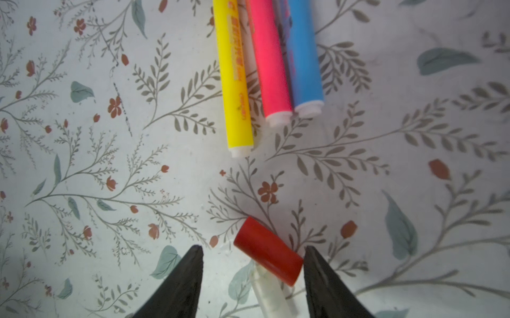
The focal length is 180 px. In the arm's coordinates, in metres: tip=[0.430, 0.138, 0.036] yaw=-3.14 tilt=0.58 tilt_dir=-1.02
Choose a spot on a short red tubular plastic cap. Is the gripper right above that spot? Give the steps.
Short red tubular plastic cap: pixel (269, 250)
Going straight down, the gripper lands at: (254, 250)
Error right in the picture ≈ 0.008 m
Error up in the picture ≈ 0.001 m
Picture right, in the arm's axes = (cos(yaw), sin(yaw)) = (cos(-3.14), sin(-3.14)) = (-1.000, -0.002)
Picture up, in the arm's axes = (-sin(yaw), cos(yaw)) = (0.002, -1.000)
Move = error right × picture right + error up × picture up = 0.008 × (-1.000, -0.002) + 0.001 × (0.002, -1.000) = (-0.008, -0.001) m
Target = tip + move = (0.430, 0.138) + (-0.008, -0.001) = (0.422, 0.137) m
Distance to move = √((-0.008)² + (-0.001)²) = 0.008 m
Lined up (within 0.02 m)? 0.008 < 0.02, so yes
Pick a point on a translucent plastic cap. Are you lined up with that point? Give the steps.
Translucent plastic cap: pixel (272, 295)
Going straight down, the gripper lands at: (254, 250)
Error right in the picture ≈ 0.006 m
Error up in the picture ≈ -0.031 m
Picture right, in the arm's axes = (cos(yaw), sin(yaw)) = (cos(-3.14), sin(-3.14)) = (-1.000, -0.002)
Picture up, in the arm's axes = (-sin(yaw), cos(yaw)) = (0.002, -1.000)
Move = error right × picture right + error up × picture up = 0.006 × (-1.000, -0.002) + (-0.031) × (0.002, -1.000) = (-0.006, 0.031) m
Target = tip + move = (0.430, 0.138) + (-0.006, 0.031) = (0.424, 0.169) m
Distance to move = √((-0.006)² + 0.031²) = 0.032 m
Lined up (within 0.02 m)? 0.032 ≥ 0.02, so no
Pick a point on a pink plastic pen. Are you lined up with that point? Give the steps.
Pink plastic pen: pixel (269, 61)
Going straight down, the gripper lands at: (254, 250)
Error right in the picture ≈ 0.010 m
Error up in the picture ≈ 0.097 m
Picture right, in the arm's axes = (cos(yaw), sin(yaw)) = (cos(-3.14), sin(-3.14)) = (-1.000, -0.002)
Picture up, in the arm's axes = (-sin(yaw), cos(yaw)) = (0.002, -1.000)
Move = error right × picture right + error up × picture up = 0.010 × (-1.000, -0.002) + 0.097 × (0.002, -1.000) = (-0.010, -0.097) m
Target = tip + move = (0.430, 0.138) + (-0.010, -0.097) = (0.420, 0.041) m
Distance to move = √((-0.010)² + (-0.097)²) = 0.098 m
Lined up (within 0.02 m)? 0.098 ≥ 0.02, so no
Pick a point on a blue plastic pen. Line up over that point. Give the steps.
Blue plastic pen: pixel (303, 54)
Going straight down, the gripper lands at: (254, 250)
Error right in the picture ≈ 0.027 m
Error up in the picture ≈ 0.098 m
Picture right, in the arm's axes = (cos(yaw), sin(yaw)) = (cos(-3.14), sin(-3.14)) = (-1.000, -0.002)
Picture up, in the arm's axes = (-sin(yaw), cos(yaw)) = (0.002, -1.000)
Move = error right × picture right + error up × picture up = 0.027 × (-1.000, -0.002) + 0.098 × (0.002, -1.000) = (-0.027, -0.098) m
Target = tip + move = (0.430, 0.138) + (-0.027, -0.098) = (0.403, 0.040) m
Distance to move = √((-0.027)² + (-0.098)²) = 0.102 m
Already lined up (within 0.02 m)? 0.102 ≥ 0.02, so no
